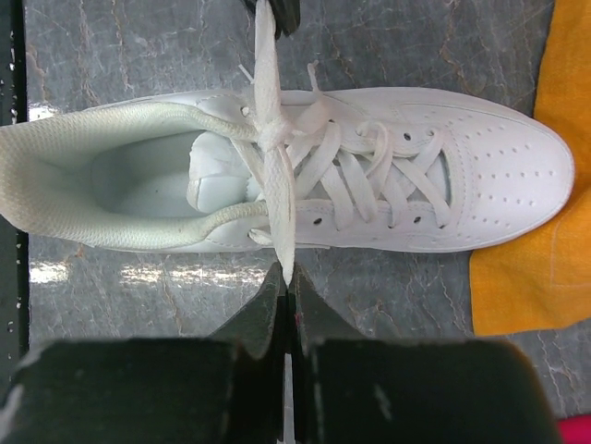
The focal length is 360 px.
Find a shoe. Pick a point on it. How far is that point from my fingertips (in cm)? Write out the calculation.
Where the fingertips would meet: pixel (288, 273), depth ≈ 14.9 cm
Shoe: pixel (419, 170), depth ≈ 16.5 cm
Forward = object depth - fingertip depth = 16.5 - 14.9 = 1.6 cm
Right of the fingertips ≈ 6.0 cm
Down from the fingertips ≈ -4.5 cm
Total distance = sqrt(forward^2 + right^2 + down^2) = sqrt(1.6^2 + 6.0^2 + (-4.5)^2) = 7.7 cm
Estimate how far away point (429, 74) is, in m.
0.235
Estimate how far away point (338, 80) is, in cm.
23.9
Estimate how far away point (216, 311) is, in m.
0.253
